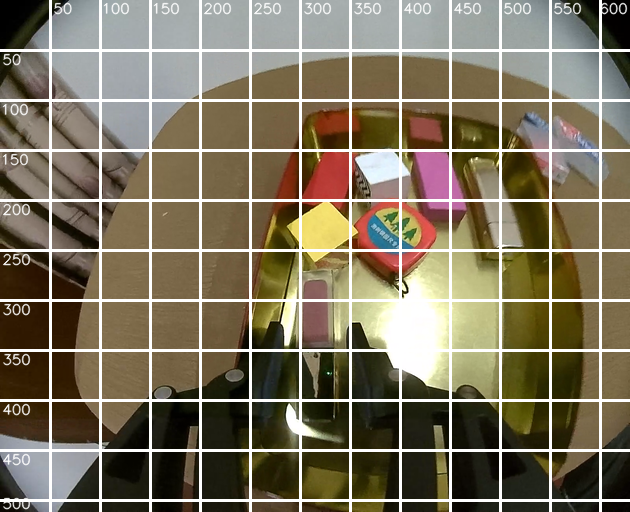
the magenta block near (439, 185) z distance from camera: 15 cm
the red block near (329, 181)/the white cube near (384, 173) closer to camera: the white cube
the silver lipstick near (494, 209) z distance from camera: 13 cm
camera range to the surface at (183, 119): 32 cm
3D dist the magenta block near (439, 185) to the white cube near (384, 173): 5 cm
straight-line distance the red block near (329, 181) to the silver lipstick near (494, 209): 12 cm
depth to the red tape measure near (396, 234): 14 cm
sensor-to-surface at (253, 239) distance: 17 cm
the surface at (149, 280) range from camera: 18 cm
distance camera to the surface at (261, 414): 7 cm
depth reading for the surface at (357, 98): 24 cm
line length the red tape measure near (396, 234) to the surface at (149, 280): 20 cm
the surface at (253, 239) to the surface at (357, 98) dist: 22 cm
